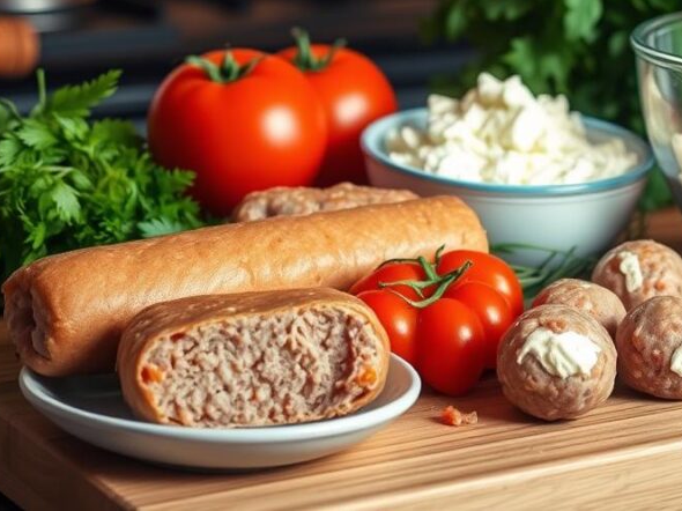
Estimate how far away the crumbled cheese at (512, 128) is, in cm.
117.9
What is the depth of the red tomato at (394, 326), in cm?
103.1
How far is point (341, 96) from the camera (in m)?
1.259
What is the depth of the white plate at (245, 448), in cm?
94.9
